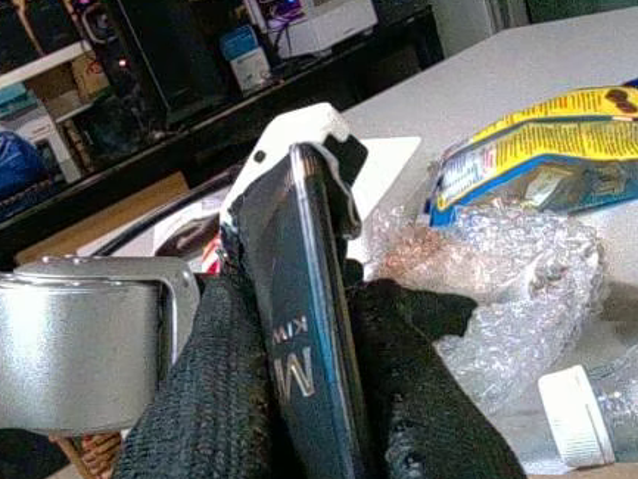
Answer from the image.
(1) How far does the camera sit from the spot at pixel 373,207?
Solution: 41.8 centimetres.
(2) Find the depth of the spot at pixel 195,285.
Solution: 20.0 centimetres.
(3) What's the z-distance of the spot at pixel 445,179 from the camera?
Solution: 40.6 centimetres.
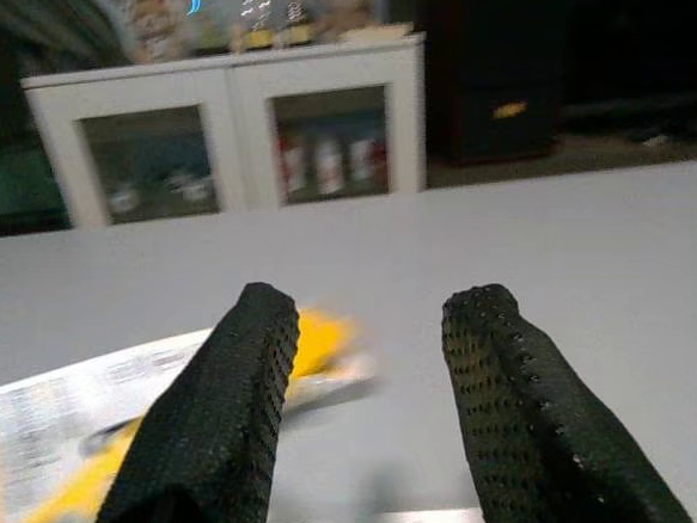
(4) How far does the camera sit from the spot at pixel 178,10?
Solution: 110.1 centimetres.
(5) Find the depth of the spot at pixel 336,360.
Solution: 27.1 centimetres.
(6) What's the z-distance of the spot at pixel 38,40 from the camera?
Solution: 112.3 centimetres.
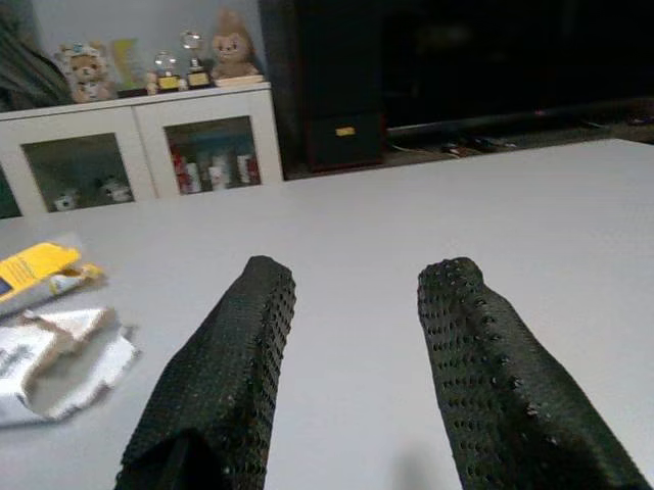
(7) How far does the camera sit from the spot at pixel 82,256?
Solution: 54.0 centimetres.
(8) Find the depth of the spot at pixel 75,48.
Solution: 124.1 centimetres.
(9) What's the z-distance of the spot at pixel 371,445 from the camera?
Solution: 22.5 centimetres.
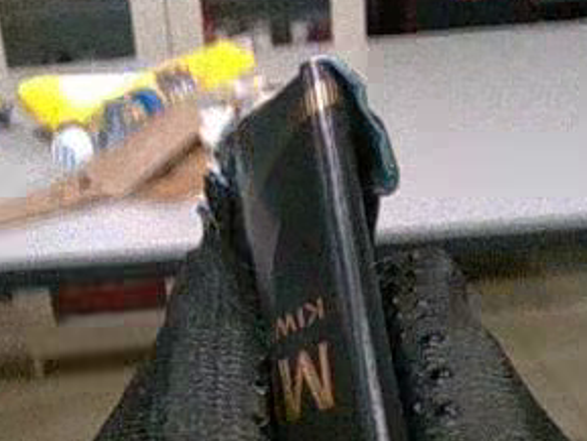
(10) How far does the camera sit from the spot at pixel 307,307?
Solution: 7.1 centimetres.
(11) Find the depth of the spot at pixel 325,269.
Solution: 7.0 centimetres.
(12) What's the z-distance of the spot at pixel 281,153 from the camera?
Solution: 7.8 centimetres.
